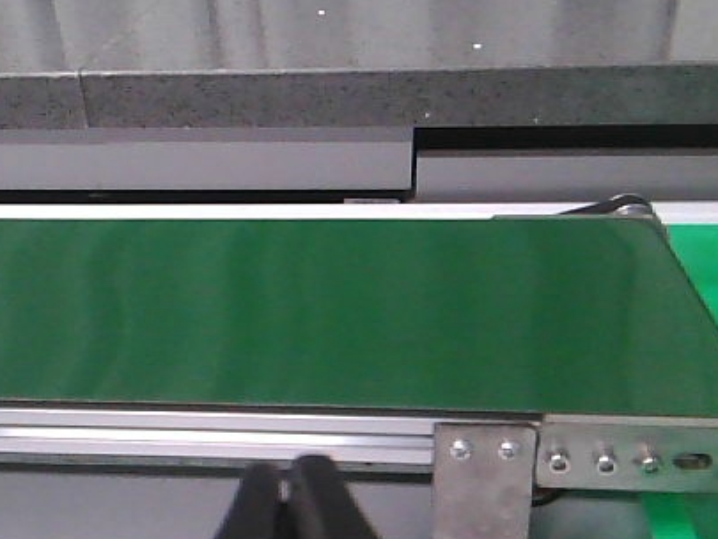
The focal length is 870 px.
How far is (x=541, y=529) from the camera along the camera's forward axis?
34.4 centimetres

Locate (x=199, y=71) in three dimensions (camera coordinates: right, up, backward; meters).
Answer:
(-0.105, 0.129, -0.566)

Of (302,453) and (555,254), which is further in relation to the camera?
(555,254)

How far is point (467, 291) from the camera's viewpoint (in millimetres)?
367

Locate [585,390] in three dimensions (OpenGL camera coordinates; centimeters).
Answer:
(7.8, -4.2, -30.5)

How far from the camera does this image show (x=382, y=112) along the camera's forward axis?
1.882 feet

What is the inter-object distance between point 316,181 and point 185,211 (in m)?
0.096

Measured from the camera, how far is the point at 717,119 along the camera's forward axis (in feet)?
1.857

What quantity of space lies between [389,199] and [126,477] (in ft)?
1.026

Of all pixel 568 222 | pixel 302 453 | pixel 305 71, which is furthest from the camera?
pixel 305 71

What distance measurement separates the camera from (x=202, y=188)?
2.023 feet

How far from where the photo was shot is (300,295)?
36.6 centimetres

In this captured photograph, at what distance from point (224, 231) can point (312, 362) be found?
0.118 meters

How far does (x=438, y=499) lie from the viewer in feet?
1.007

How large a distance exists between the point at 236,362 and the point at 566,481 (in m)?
0.124

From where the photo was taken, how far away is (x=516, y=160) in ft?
1.979

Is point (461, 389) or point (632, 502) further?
point (632, 502)

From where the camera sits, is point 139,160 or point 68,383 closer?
point 68,383

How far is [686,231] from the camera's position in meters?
0.494

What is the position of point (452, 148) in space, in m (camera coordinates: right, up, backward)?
(0.064, 0.083, -0.601)

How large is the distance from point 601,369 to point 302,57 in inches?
13.73

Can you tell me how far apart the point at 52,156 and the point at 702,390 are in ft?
1.515

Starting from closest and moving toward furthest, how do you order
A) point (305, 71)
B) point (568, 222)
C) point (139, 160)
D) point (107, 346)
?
point (107, 346) → point (568, 222) → point (305, 71) → point (139, 160)
